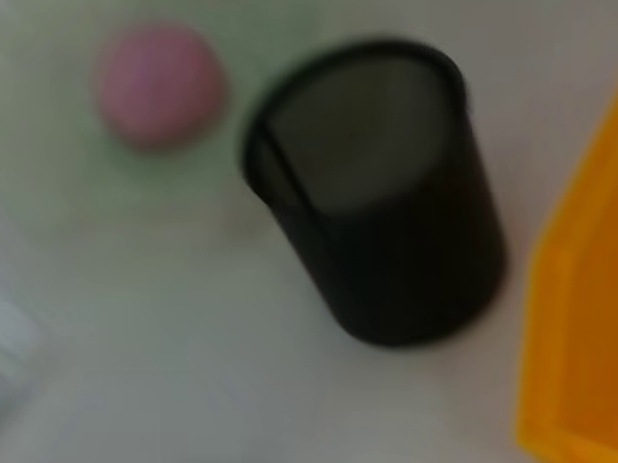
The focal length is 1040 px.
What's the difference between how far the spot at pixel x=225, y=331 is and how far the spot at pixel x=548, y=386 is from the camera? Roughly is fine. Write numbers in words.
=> Five inches.
